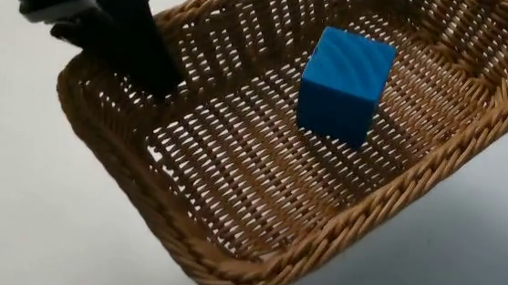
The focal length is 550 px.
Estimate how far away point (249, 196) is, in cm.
34.8
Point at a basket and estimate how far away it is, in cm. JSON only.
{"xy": [252, 199], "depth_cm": 34.6}
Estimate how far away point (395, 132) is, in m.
0.38
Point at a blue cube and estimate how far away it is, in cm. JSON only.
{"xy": [347, 69], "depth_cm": 33.6}
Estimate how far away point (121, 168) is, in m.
0.29
